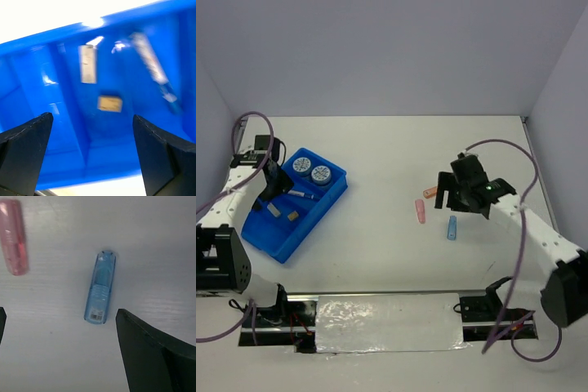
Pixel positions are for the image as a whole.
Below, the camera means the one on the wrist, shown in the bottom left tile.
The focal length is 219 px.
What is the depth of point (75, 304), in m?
0.264
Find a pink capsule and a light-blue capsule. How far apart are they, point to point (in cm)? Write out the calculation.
Pink capsule: pixel (12, 237), depth: about 24.2 cm
Light-blue capsule: pixel (100, 287), depth: about 23.9 cm
Offset in the image plane: about 11.2 cm
Depth offset = 24.2 - 23.9 = 0.3 cm
Distance = sqrt(offset in the image plane^2 + depth offset^2) = sqrt(11.2^2 + 0.3^2) = 11.2 cm
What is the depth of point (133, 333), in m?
0.112
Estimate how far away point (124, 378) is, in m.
0.283
